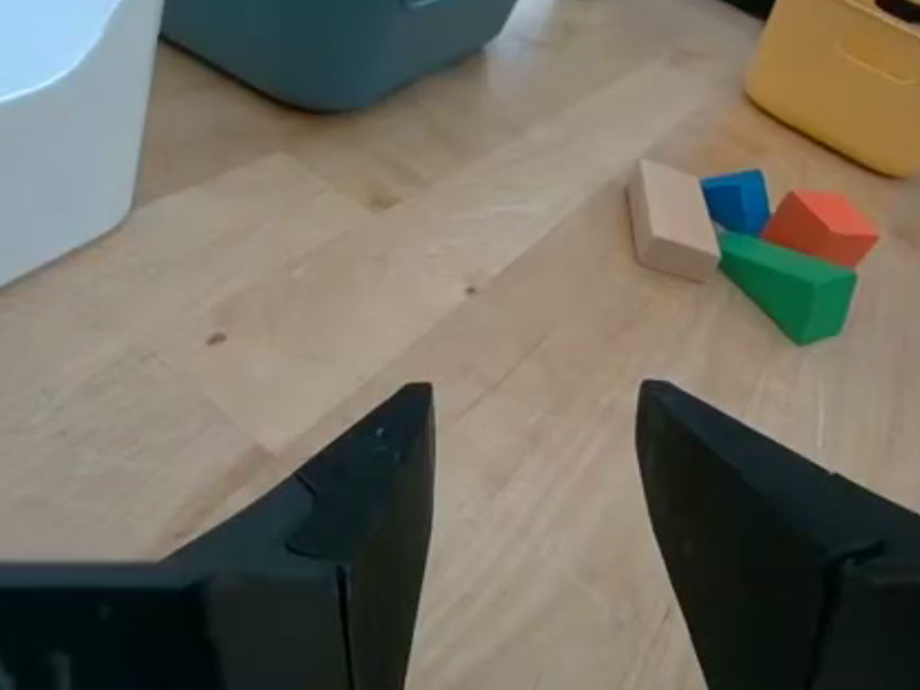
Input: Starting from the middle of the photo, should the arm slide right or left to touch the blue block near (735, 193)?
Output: right
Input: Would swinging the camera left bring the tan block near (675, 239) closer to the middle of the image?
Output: no
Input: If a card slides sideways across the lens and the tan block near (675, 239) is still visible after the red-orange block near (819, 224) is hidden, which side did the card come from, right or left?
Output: right
